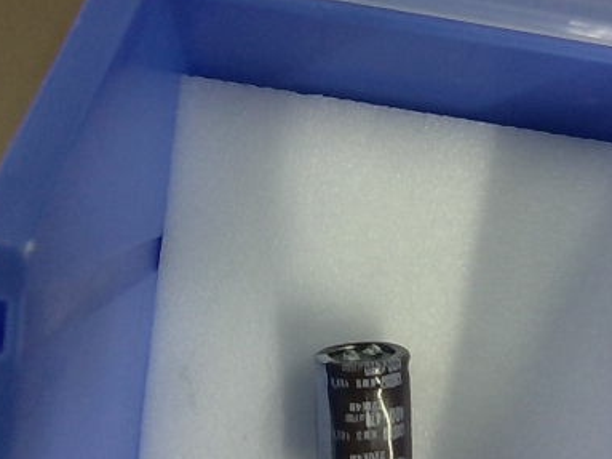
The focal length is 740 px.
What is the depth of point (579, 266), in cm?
25.7
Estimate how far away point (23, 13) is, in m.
0.258
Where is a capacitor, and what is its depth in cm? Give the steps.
Pixel: (363, 394)
Endpoints: (317, 432), (411, 432)
Apparent size = 411 - 317 = 94 px
Real size ≈ 3.0 cm
Depth = focal length × real size / apparent size = 740 × 3.0 / 94 = 23.6 cm
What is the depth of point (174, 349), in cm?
24.9
